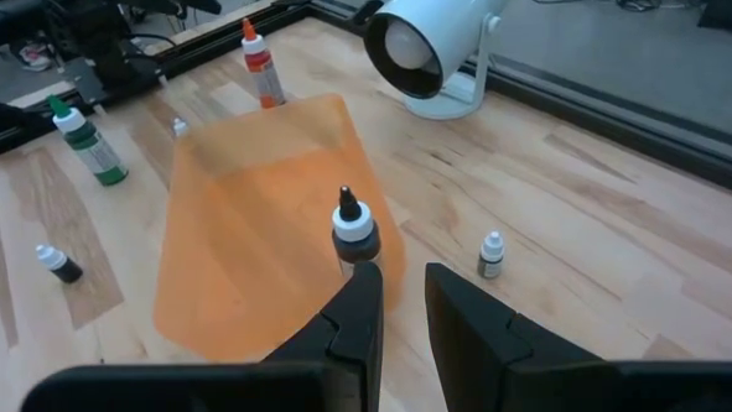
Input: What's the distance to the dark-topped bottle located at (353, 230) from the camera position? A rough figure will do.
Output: around 28 cm
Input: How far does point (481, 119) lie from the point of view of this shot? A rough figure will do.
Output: around 50 cm
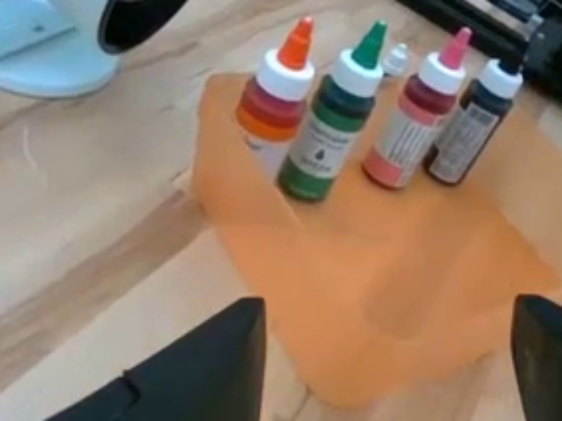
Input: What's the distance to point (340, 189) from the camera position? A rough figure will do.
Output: around 44 cm
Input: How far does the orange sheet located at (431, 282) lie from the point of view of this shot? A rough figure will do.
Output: around 40 cm
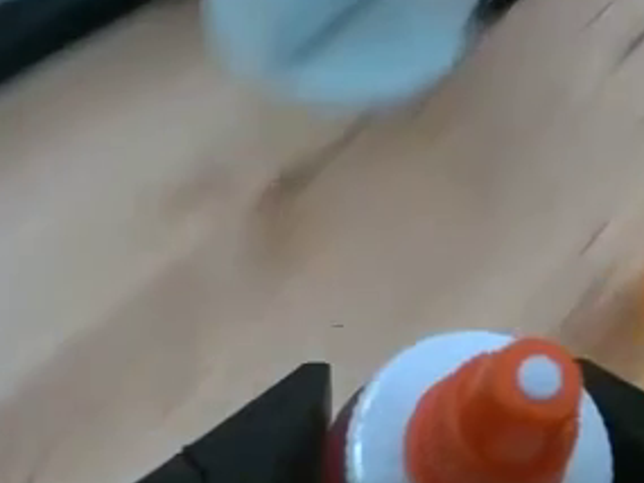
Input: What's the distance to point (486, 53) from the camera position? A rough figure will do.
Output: around 29 cm
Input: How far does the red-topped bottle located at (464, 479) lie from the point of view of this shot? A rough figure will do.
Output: around 7 cm
